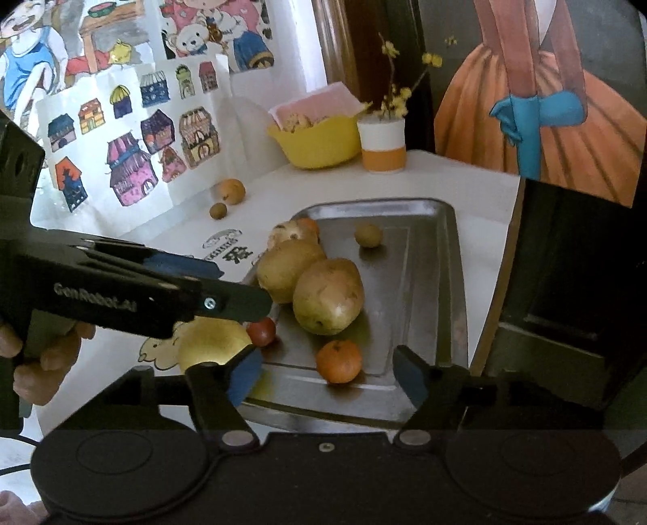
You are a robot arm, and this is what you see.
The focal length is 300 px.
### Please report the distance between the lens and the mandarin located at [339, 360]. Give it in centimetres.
18.3 centimetres, roughly.

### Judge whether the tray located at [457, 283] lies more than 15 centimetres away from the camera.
yes

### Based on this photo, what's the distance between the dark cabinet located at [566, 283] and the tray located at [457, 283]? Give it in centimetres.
approx 79.1 centimetres

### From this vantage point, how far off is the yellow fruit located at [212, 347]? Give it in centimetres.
Roughly 18.2 centimetres from the viewpoint.

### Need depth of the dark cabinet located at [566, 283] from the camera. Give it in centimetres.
Maybe 70.9 centimetres.

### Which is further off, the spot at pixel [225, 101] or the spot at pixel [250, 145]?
The spot at pixel [250, 145] is the farther one.

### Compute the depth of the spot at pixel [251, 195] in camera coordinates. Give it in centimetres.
About 52.1 centimetres from the camera.

